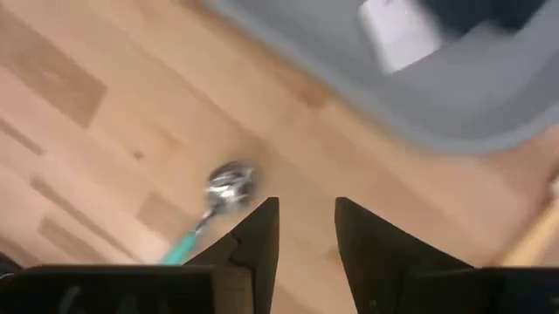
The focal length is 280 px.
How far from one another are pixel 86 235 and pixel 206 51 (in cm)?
21.4

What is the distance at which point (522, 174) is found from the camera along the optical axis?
0.198 metres

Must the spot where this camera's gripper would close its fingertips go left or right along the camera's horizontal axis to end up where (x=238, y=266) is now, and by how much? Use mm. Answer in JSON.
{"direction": "left", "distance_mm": 19}

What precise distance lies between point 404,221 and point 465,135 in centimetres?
7.8

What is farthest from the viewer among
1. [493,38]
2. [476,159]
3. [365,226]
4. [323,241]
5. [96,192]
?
[96,192]

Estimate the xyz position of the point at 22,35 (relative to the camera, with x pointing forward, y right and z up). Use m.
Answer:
(0.228, -0.208, 0.100)

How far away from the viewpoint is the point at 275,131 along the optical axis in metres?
0.217

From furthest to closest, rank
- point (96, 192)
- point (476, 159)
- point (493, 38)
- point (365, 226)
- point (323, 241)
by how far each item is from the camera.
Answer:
point (96, 192)
point (323, 241)
point (476, 159)
point (493, 38)
point (365, 226)

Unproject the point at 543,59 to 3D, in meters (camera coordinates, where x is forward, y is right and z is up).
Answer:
(0.173, 0.161, 0.061)

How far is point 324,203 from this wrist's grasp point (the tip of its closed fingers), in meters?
0.122

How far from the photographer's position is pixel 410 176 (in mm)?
211

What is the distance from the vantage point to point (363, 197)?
0.221 m

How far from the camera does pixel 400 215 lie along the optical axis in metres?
0.220

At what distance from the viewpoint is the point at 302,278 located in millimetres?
249

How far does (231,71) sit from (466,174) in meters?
0.187

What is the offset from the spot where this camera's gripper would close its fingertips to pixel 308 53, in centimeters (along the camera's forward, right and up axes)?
(7.4, 0.7, 8.7)

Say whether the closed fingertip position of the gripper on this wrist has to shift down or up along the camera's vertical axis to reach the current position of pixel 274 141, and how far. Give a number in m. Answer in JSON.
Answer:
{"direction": "up", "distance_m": 0.032}

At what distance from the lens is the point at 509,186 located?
0.202 m

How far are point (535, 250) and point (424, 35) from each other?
0.179m

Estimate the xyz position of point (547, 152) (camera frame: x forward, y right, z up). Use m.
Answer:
(0.192, 0.181, 0.005)

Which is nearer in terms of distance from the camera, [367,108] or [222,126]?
[367,108]

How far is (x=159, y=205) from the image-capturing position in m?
0.251

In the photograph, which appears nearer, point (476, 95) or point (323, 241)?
point (476, 95)

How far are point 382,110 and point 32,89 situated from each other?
0.285 meters

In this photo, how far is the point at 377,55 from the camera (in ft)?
0.621

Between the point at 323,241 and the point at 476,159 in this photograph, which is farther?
the point at 323,241

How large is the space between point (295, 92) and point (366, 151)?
2.66 inches
